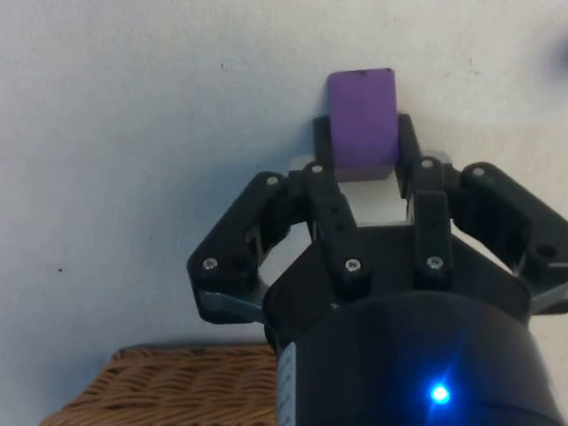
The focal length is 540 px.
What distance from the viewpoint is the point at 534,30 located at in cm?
22.6

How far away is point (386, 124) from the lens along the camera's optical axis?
0.233m

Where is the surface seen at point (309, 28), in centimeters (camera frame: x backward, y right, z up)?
(-22.3, 1.0, 8.0)

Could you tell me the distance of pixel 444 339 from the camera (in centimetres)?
10.9

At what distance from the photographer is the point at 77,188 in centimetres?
27.2

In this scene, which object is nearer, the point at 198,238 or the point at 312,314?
the point at 312,314

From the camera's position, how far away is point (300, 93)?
0.241 metres

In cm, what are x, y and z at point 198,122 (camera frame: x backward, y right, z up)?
(-24.9, -4.0, 4.6)

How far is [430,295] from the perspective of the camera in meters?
0.120

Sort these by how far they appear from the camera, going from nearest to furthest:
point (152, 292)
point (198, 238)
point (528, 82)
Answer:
point (528, 82), point (198, 238), point (152, 292)

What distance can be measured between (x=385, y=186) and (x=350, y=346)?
0.563ft

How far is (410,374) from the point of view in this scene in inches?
4.06

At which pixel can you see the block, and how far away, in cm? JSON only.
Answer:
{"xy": [363, 122], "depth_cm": 23.5}

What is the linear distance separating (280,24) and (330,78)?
30mm

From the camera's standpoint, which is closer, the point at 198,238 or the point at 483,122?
the point at 483,122

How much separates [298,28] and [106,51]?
0.081 meters

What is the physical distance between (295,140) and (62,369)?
233 mm

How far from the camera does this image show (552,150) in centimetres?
26.3
